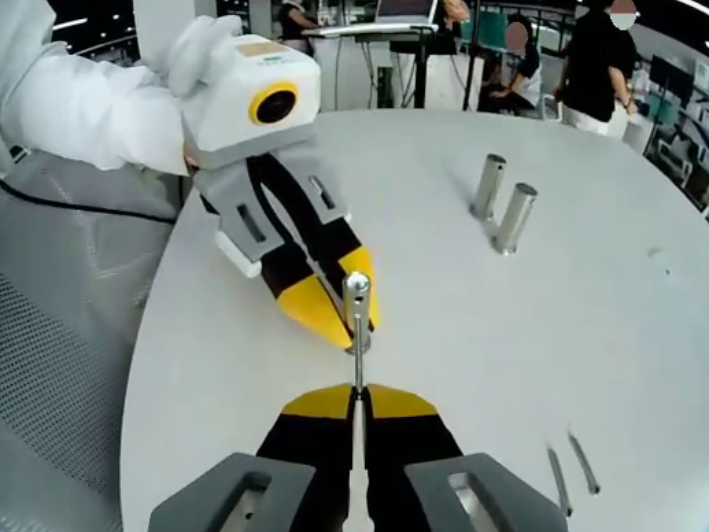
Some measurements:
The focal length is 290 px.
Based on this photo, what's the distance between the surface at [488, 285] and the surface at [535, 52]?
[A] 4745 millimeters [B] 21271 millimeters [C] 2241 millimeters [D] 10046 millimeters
[C] 2241 millimeters

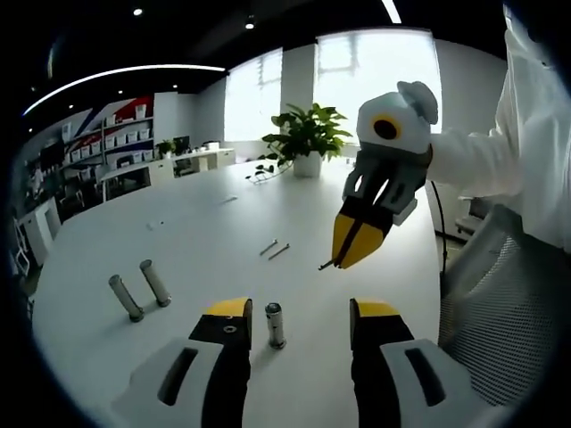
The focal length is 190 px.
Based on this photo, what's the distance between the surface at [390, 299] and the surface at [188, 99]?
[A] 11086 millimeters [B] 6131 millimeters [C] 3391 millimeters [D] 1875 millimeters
[B] 6131 millimeters

